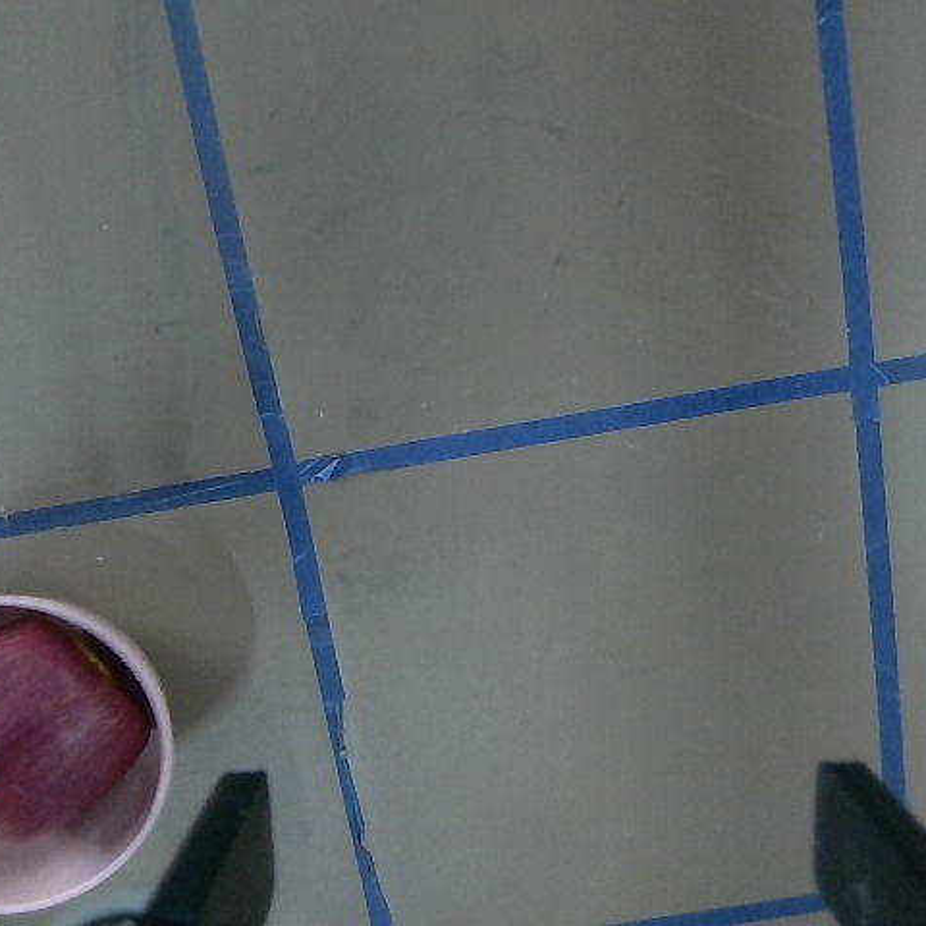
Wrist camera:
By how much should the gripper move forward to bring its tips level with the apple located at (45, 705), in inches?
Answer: The apple located at (45, 705): 6.6 in.
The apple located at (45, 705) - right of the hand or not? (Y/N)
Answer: N.
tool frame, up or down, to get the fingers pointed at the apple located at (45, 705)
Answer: Shift down.
